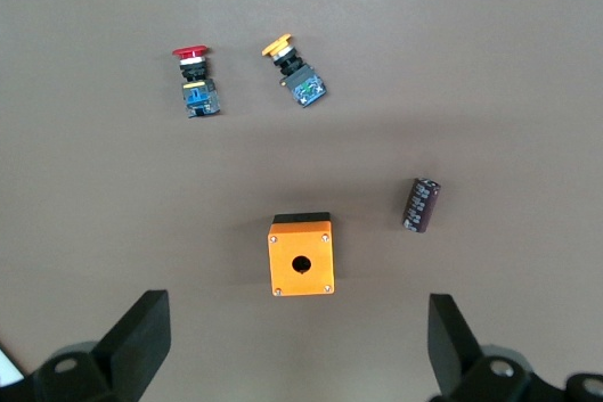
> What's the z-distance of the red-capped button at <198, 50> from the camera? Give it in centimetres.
Looks like 49.4 cm.
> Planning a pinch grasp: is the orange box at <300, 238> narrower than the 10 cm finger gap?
yep
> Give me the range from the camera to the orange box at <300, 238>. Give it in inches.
Estimated at 19.7 in.
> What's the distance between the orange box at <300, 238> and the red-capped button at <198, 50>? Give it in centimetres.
Around 24.1 cm.
